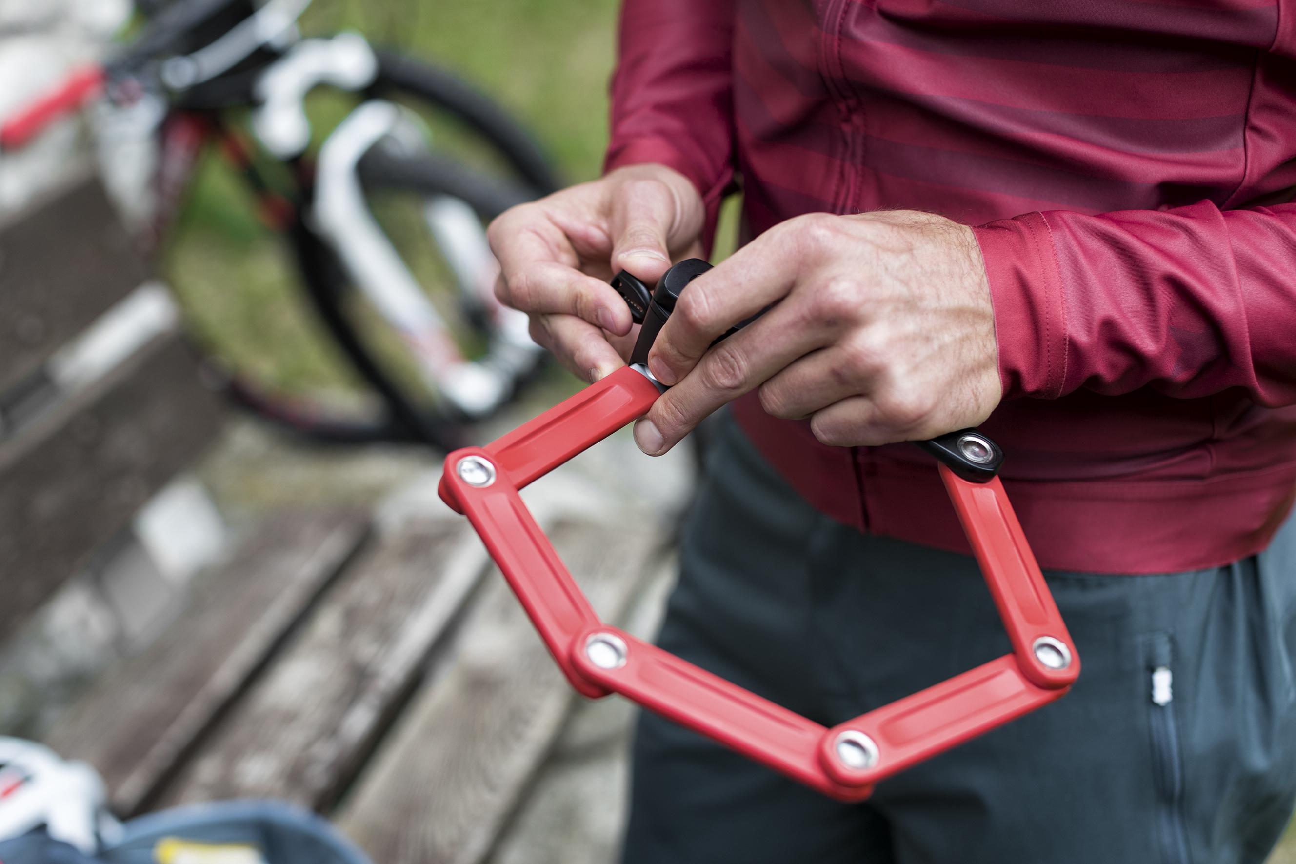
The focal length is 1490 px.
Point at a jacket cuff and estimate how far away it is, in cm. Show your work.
Pixel: (1026, 305)
Edges: (1014, 218), (1038, 396)
Apparent size = sqrt((1038 - 1014)^2 + (396 - 218)^2) = 180 px
True size: about 10.1 cm
Depth = focal length * true size / apparent size = 1490 * 10.1 / 180 = 83.6 cm
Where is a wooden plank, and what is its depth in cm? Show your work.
Pixel: (340, 674)
Edges: (174, 803), (469, 529)
Apparent size = sqrt((469 - 174)^2 + (803 - 529)^2) = 403 px
True size: about 40.9 cm
Depth = focal length * true size / apparent size = 1490 * 40.9 / 403 = 151.2 cm
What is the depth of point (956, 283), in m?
0.831
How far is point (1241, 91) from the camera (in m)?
0.843
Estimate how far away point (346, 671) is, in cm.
151.7
